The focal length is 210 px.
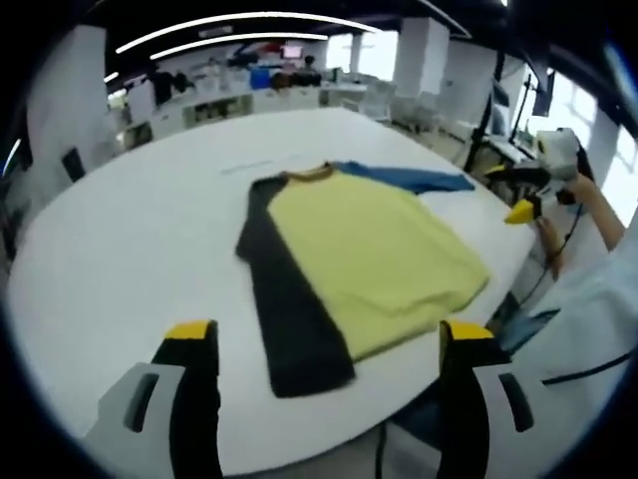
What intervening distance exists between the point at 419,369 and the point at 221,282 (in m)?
0.276

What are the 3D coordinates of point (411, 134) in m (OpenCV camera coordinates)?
(1.489, -1.751, 3.241)

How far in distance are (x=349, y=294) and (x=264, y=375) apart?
0.476 feet

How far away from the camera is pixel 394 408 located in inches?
6.29

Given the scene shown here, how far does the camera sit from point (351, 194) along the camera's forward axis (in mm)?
426

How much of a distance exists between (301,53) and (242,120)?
4721 millimetres

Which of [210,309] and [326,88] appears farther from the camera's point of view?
[326,88]

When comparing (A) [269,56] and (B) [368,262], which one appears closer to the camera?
(B) [368,262]

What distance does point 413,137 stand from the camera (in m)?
3.132

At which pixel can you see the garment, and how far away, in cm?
[374,257], 31.1 cm

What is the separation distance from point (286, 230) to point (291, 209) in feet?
0.181

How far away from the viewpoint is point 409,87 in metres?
3.260

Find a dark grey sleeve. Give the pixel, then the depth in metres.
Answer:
(291, 311), 0.230 metres

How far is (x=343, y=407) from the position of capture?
0.162 metres

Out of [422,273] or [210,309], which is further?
[422,273]

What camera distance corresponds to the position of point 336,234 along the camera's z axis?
341 millimetres

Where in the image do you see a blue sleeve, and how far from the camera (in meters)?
(414, 178), 0.507 meters

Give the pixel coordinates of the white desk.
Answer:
(140, 229)

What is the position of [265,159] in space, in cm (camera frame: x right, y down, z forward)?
(-16.5, -19.9, 52.8)

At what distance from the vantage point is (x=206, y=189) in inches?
16.39

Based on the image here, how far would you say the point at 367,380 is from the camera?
0.186 m
